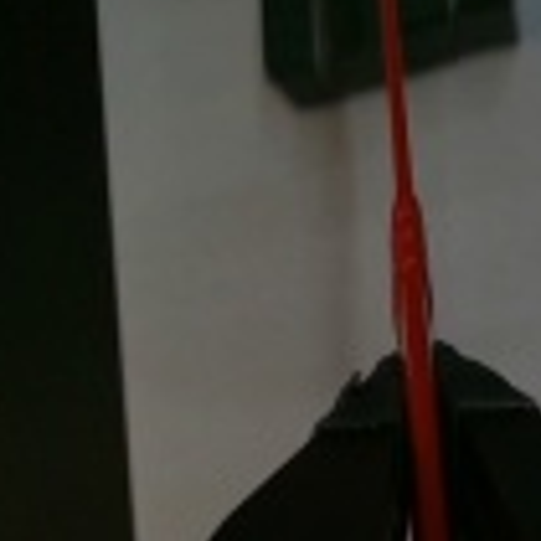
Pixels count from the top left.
**What's the depth of pixel x=512, y=522 in this frame? Give it in cm. Tell me briefly.**
Roughly 8.3 cm from the viewpoint.

**What distance separates pixel x=512, y=522 from pixel x=368, y=188? Give it in cm. Tell me briefly.**
They're about 23.5 cm apart.

**Pixel x=275, y=507 or pixel x=363, y=162: which one is farther away from the camera? Tell me briefly.**
Pixel x=363, y=162, I'd say.

**Estimate how far from the lens pixel x=270, y=255 is. Give it in cm. Tell me briefly.**
Around 32.6 cm.

